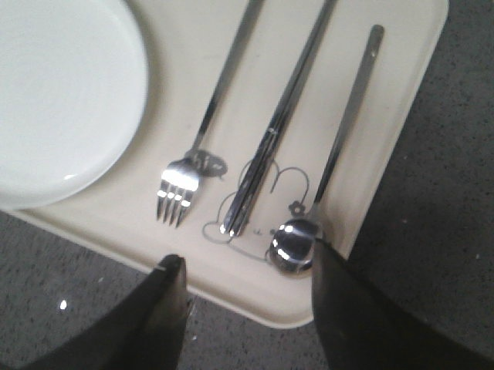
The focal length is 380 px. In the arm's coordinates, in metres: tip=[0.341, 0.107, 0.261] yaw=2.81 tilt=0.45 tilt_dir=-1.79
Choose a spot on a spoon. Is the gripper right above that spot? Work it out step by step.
Spoon: pixel (290, 252)
Where the gripper would land: (265, 240)
Error right in the image ≈ 0.017 m
Error up in the image ≈ -0.008 m
Image right, in the arm's axes = (cos(yaw), sin(yaw)) = (cos(2.81), sin(2.81)) = (-0.946, 0.326)
Image up, in the arm's axes = (-sin(yaw), cos(yaw)) = (-0.326, -0.946)
Move = error right × image right + error up × image up = 0.017 × (-0.946, 0.326) + (-0.008) × (-0.326, -0.946) = (-0.013, 0.013) m
Goal = tip + move = (0.341, 0.107) + (-0.013, 0.013) = (0.328, 0.120) m
Length of the move = √((-0.013)² + 0.013²) = 0.018 m
Lined up (within 0.02 m)? 0.018 < 0.02, so yes
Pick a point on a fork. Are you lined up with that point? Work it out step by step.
Fork: pixel (181, 176)
Where the gripper would land: (265, 240)
Error right in the image ≈ -0.057 m
Error up in the image ≈ 0.046 m
Image right, in the arm's axes = (cos(yaw), sin(yaw)) = (cos(2.81), sin(2.81)) = (-0.946, 0.326)
Image up, in the arm's axes = (-sin(yaw), cos(yaw)) = (-0.326, -0.946)
Move = error right × image right + error up × image up = -0.057 × (-0.946, 0.326) + 0.046 × (-0.326, -0.946) = (0.039, -0.062) m
Goal = tip + move = (0.341, 0.107) + (0.039, -0.062) = (0.380, 0.045) m
Length of the move = √(0.039² + (-0.062)²) = 0.073 m
Lined up (within 0.02 m)? 0.073 ≥ 0.02, so no
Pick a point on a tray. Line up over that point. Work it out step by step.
Tray: pixel (109, 217)
Where the gripper would land: (265, 240)
Error right in the image ≈ -0.109 m
Error up in the image ≈ 0.019 m
Image right, in the arm's axes = (cos(yaw), sin(yaw)) = (cos(2.81), sin(2.81)) = (-0.946, 0.326)
Image up, in the arm's axes = (-sin(yaw), cos(yaw)) = (-0.326, -0.946)
Move = error right × image right + error up × image up = -0.109 × (-0.946, 0.326) + 0.019 × (-0.326, -0.946) = (0.097, -0.054) m
Goal = tip + move = (0.341, 0.107) + (0.097, -0.054) = (0.438, 0.053) m
Length of the move = √(0.097² + (-0.054)²) = 0.111 m
Already lined up (within 0.02 m)? 0.111 ≥ 0.02, so no
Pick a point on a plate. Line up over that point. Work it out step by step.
Plate: pixel (74, 63)
Where the gripper would land: (265, 240)
Error right in the image ≈ -0.131 m
Error up in the image ≈ 0.129 m
Image right, in the arm's axes = (cos(yaw), sin(yaw)) = (cos(2.81), sin(2.81)) = (-0.946, 0.326)
Image up, in the arm's axes = (-sin(yaw), cos(yaw)) = (-0.326, -0.946)
Move = error right × image right + error up × image up = -0.131 × (-0.946, 0.326) + 0.129 × (-0.326, -0.946) = (0.082, -0.165) m
Goal = tip + move = (0.341, 0.107) + (0.082, -0.165) = (0.423, -0.058) m
Length of the move = √(0.082² + (-0.165)²) = 0.184 m
Already lined up (within 0.02 m)? 0.184 ≥ 0.02, so no
